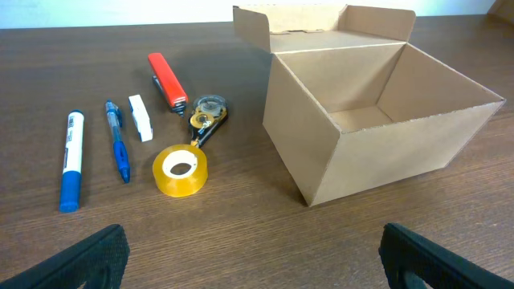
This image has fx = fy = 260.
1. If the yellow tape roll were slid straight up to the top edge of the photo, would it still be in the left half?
Yes.
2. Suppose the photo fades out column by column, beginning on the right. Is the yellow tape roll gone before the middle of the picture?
No.
